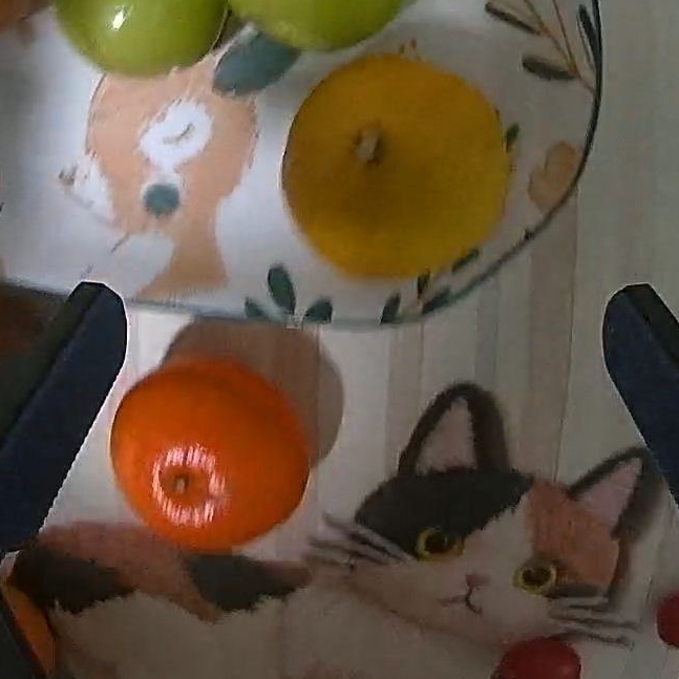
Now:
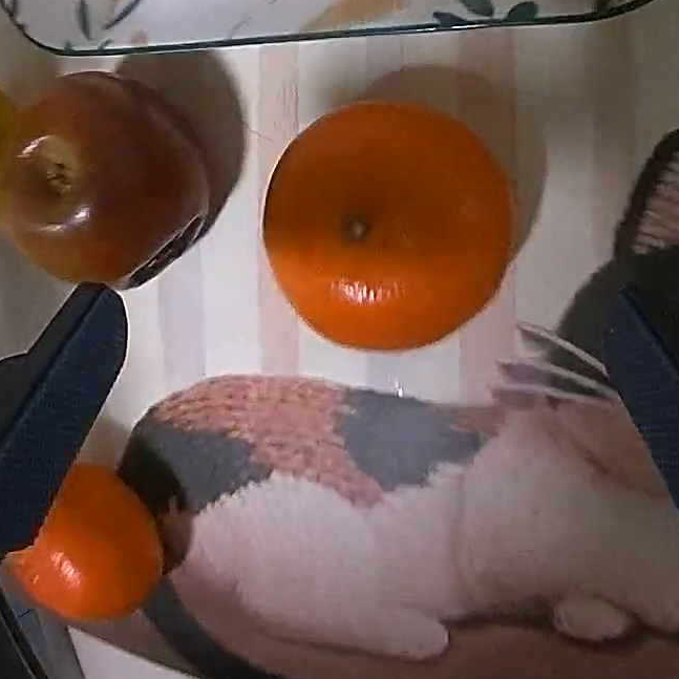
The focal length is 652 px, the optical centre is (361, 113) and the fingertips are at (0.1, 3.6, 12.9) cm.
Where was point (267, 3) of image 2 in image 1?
[106, 252]
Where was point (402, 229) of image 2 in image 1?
[214, 486]
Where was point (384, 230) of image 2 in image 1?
[201, 482]
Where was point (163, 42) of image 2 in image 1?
[18, 277]
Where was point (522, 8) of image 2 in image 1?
[319, 308]
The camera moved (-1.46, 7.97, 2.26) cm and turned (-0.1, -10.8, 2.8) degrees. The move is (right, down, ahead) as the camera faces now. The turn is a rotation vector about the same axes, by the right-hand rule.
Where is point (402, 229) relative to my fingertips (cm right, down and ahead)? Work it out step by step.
Match in image 1: (214, 486)
Lens distortion: too large to triangulate
Depth ~ 13.9 cm
Right of the camera = (x - centre x) * depth / focal length = (402 - 361) * 13.9 / 652 = 0.9 cm
Down from the camera = (y - centre y) * depth / focal length = (229 - 113) * 13.9 / 652 = 2.5 cm
From the fingertips = (right, down, depth) - fingertips = (0.9, 2.5, 13.9) - (0.1, 3.6, 12.9) = (0.8, -1.1, 1.0) cm
Between the fingers? maybe
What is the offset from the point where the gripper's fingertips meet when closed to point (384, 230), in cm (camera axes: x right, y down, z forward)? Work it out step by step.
Match in image 1: (201, 482)
Lens distortion: too large to triangulate
Depth ~ 13.9 cm
Right of the camera = (x - centre x) * depth / focal length = (384 - 361) * 13.9 / 652 = 0.5 cm
Down from the camera = (y - centre y) * depth / focal length = (230 - 113) * 13.9 / 652 = 2.5 cm
From the fingertips = (right, down, depth) - fingertips = (0.5, 2.5, 13.9) - (0.1, 3.6, 12.9) = (0.4, -1.1, 1.0) cm
Between the fingers? maybe
